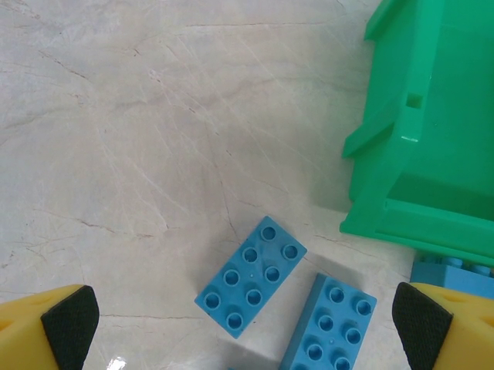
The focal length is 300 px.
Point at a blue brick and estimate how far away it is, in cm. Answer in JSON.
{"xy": [256, 270], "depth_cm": 17.1}
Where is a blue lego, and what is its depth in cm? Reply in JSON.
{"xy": [326, 339], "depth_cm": 16.5}
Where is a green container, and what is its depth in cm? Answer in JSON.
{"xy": [431, 153], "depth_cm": 20.3}
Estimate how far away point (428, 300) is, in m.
0.08
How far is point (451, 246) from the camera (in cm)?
16.3
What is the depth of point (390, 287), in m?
0.19
